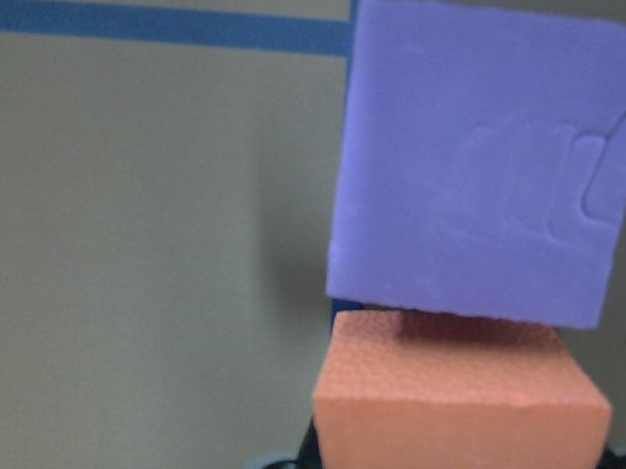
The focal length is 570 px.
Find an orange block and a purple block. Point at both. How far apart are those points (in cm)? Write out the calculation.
Orange block: at (461, 427), depth ≈ 10.8 cm
Purple block: at (494, 121), depth ≈ 10.5 cm
Offset across the image ≈ 5.8 cm
Depth offset = 10.8 - 10.5 = 0.3 cm
Total distance = √(offset across the image² + depth offset²) = √(5.8² + 0.3²) = 5.8 cm
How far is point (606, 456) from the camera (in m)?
0.114
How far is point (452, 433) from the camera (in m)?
0.109
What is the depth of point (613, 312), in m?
0.176
